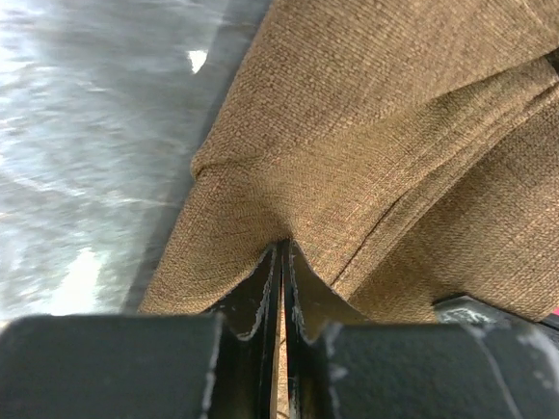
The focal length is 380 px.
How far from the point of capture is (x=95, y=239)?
0.119 m

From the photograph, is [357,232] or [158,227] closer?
[158,227]

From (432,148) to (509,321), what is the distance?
0.204 feet

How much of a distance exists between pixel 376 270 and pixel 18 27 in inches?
5.36

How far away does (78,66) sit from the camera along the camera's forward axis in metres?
0.088

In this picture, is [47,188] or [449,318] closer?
[47,188]

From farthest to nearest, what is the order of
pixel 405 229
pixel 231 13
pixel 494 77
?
pixel 405 229 → pixel 494 77 → pixel 231 13

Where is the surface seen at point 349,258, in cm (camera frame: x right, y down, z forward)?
(2.9, 2.0, 15.7)

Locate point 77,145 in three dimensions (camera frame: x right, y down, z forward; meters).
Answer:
(-0.053, -0.017, 0.099)

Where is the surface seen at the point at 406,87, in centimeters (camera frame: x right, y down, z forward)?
(3.7, -3.6, 11.0)

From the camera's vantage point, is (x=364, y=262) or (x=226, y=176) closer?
(x=226, y=176)

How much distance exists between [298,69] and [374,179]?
5.1cm

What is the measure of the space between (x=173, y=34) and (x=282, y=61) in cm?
2.8

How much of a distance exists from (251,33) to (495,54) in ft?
0.240

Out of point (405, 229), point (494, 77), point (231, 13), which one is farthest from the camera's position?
point (405, 229)

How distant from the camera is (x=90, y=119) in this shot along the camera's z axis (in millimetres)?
96

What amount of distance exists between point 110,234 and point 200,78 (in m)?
0.057

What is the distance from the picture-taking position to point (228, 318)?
0.254 ft

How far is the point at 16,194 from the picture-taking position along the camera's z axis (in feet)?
0.329

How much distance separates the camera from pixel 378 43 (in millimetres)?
100

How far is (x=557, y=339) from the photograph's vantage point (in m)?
0.121

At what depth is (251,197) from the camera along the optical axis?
12.2 cm

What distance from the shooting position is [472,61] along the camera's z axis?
11.0cm
